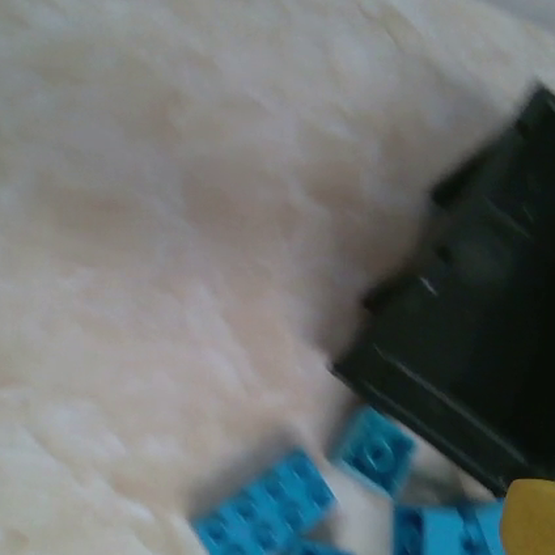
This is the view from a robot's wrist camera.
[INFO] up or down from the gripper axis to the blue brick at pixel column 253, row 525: Down.
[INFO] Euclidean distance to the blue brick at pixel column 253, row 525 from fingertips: 15.4 centimetres.
